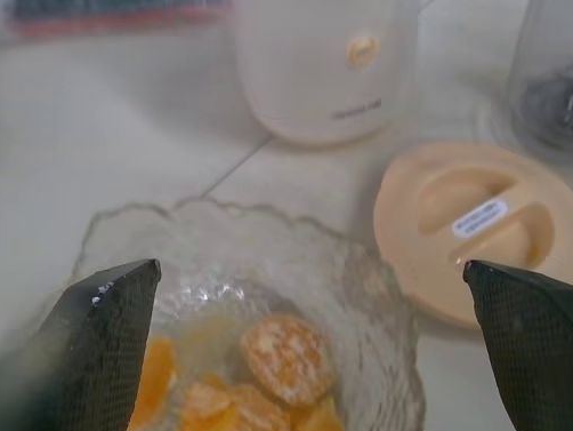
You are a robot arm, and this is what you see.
**Question:** How far does the camera sit from the orange segments near x=248, y=420?
(A) 12 in
(B) 8 in
**Answer:** B

**Question:** Distance of the surface at x=47, y=4 from camera < 12 in?
(A) No
(B) Yes
**Answer:** A

**Question:** How long would a straight line from the orange segments near x=248, y=420 to the surface at x=465, y=144 be?
(A) 9 in
(B) 6 in
**Answer:** A

